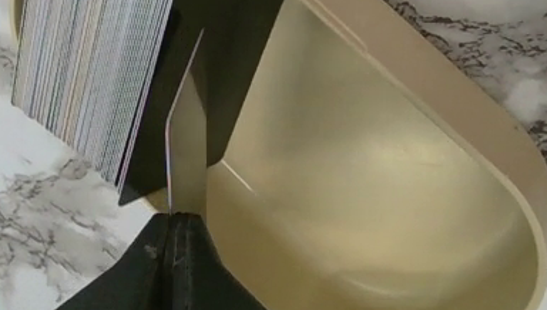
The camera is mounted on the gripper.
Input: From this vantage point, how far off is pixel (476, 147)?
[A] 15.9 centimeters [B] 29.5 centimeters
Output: [A] 15.9 centimeters
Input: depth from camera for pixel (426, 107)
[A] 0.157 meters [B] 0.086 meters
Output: [A] 0.157 meters
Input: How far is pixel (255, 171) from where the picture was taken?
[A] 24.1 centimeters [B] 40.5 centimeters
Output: [A] 24.1 centimeters
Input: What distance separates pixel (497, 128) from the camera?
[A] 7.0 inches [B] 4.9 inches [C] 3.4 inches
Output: [A] 7.0 inches
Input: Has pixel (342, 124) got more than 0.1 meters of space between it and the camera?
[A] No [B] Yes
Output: [B] Yes
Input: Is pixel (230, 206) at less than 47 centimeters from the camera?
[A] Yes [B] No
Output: [A] Yes
